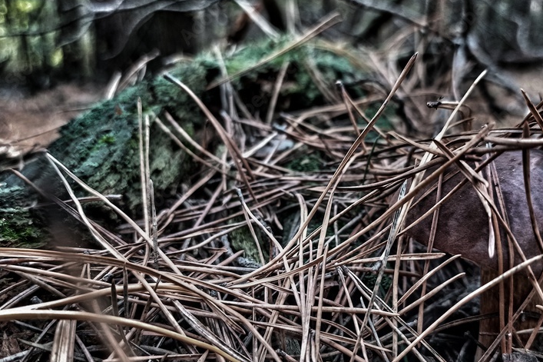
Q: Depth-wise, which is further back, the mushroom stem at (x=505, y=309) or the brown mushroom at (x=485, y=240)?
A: mushroom stem
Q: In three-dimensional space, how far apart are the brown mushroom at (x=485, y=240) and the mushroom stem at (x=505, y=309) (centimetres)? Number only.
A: 4.0
